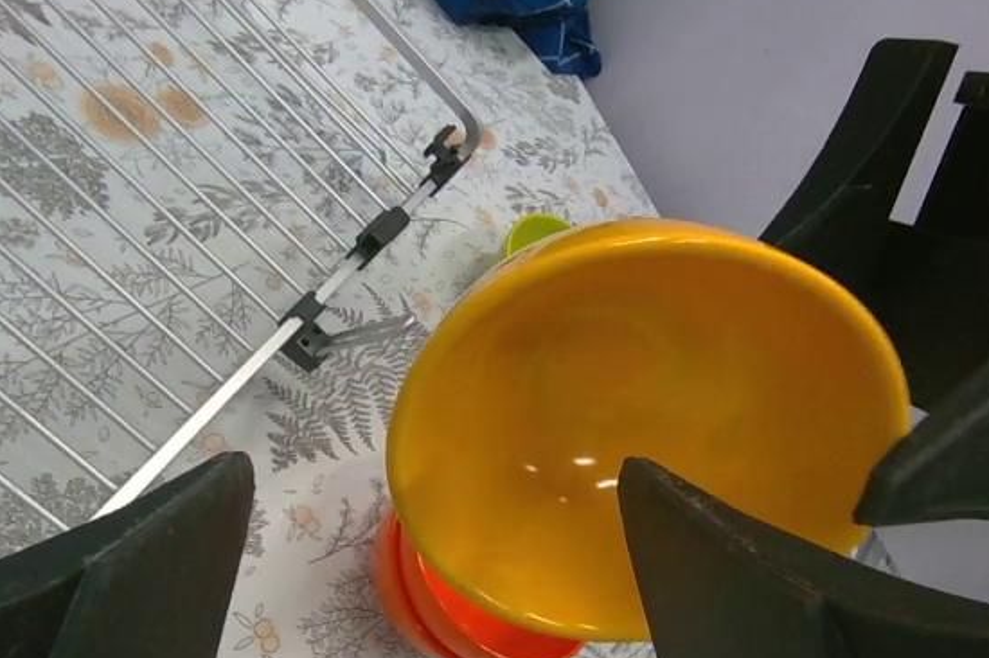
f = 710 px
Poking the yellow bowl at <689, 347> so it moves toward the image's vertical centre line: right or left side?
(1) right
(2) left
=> 1
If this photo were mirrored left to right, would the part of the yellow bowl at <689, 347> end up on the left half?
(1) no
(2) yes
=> 2
